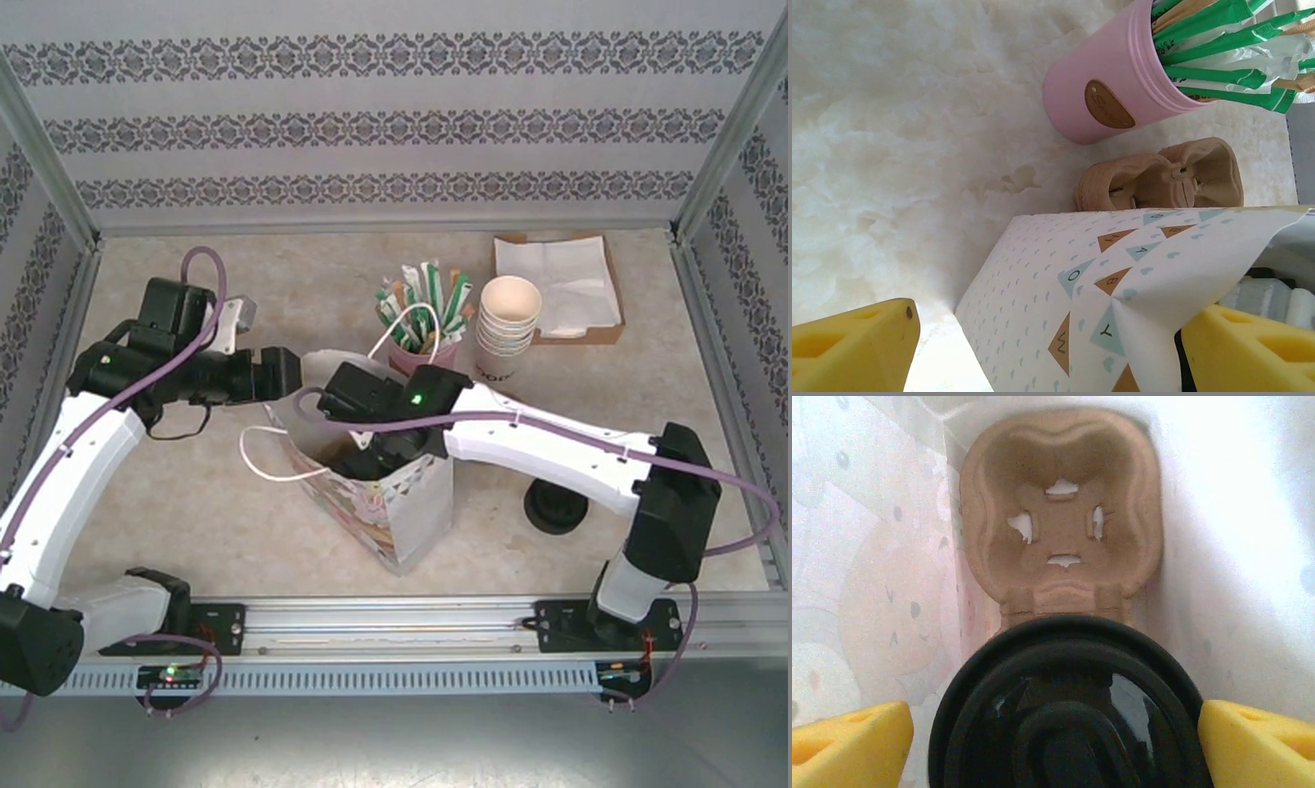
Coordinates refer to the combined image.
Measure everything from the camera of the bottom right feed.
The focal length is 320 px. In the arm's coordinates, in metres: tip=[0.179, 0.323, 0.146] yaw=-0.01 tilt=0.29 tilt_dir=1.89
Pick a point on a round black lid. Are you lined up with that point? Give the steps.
Round black lid: at (1066, 709)
Where the gripper would land: (1055, 717)
Error right in the picture ~ 0.004 m
Error up in the picture ~ 0.004 m
Picture right, in the arm's axes = (cos(yaw), sin(yaw)) = (cos(-0.01), sin(-0.01)) = (1.000, -0.010)
Picture up, in the arm's axes = (-sin(yaw), cos(yaw)) = (0.010, 1.000)
Move = error right * picture right + error up * picture up = 0.004 * (1.000, -0.010) + 0.004 * (0.010, 1.000) = (0.004, 0.004) m
Goal = tip + move = (0.179, 0.323) + (0.004, 0.004) = (0.183, 0.327) m
Distance to move = sqrt(0.004**2 + 0.004**2) = 0.006 m
Lined up (within 0.02 m)? 0.006 < 0.02, so yes
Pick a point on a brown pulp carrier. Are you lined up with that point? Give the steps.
Brown pulp carrier: at (1057, 502)
Where the gripper would land: (1055, 717)
Error right in the picture ~ -0.010 m
Error up in the picture ~ 0.075 m
Picture right, in the arm's axes = (cos(yaw), sin(yaw)) = (cos(-0.01), sin(-0.01)) = (1.000, -0.010)
Picture up, in the arm's axes = (-sin(yaw), cos(yaw)) = (0.010, 1.000)
Move = error right * picture right + error up * picture up = -0.010 * (1.000, -0.010) + 0.075 * (0.010, 1.000) = (-0.009, 0.075) m
Goal = tip + move = (0.179, 0.323) + (-0.009, 0.075) = (0.170, 0.398) m
Distance to move = sqrt((-0.009)**2 + 0.075**2) = 0.076 m
Lined up (within 0.02 m)? 0.076 >= 0.02, so no
